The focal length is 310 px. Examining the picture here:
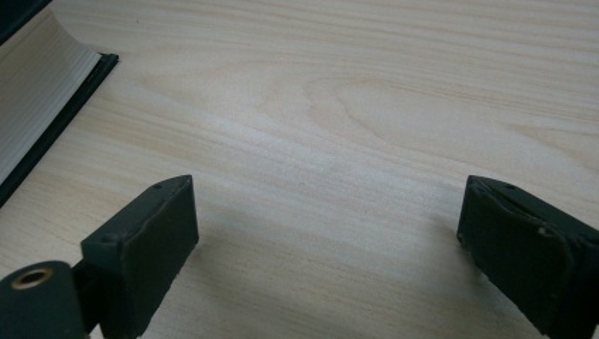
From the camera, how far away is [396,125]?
4.74 inches

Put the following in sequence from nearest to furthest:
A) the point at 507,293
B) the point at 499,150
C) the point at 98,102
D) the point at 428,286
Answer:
the point at 507,293
the point at 428,286
the point at 499,150
the point at 98,102

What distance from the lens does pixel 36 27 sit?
4.40 inches

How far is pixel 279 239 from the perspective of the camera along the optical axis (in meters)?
0.101

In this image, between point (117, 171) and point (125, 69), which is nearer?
point (117, 171)

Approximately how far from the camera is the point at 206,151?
119 millimetres

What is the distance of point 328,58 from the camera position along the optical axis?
139 millimetres

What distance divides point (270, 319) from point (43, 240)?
0.273 ft

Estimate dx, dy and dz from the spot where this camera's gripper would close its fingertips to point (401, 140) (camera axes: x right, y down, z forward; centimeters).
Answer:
(3.0, -1.7, 0.4)

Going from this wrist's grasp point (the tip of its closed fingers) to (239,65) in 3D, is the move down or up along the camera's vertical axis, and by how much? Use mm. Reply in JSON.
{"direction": "up", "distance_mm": 54}

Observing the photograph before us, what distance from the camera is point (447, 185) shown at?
0.351 ft

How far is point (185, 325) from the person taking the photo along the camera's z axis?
0.090 meters

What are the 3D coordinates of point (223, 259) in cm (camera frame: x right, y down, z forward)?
(-2.4, 2.9, 9.9)

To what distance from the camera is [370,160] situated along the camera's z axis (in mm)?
113

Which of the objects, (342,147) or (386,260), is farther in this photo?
(342,147)

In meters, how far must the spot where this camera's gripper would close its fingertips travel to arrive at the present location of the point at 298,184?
0.009

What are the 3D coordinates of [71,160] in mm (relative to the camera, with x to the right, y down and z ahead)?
(-90, -3, 120)

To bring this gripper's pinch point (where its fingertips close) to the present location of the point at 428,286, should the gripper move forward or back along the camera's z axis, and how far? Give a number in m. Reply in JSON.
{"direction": "back", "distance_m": 0.020}

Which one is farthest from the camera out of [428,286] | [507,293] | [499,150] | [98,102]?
[98,102]

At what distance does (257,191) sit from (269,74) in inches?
2.24

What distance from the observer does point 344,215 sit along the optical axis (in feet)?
0.341

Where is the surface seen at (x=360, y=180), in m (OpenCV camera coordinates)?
(0.022, 0.004, 0.110)

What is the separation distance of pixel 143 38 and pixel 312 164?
0.364ft

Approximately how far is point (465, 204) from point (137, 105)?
0.130 m

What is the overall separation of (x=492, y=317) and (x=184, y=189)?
0.305ft

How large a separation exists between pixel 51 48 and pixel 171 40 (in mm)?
49
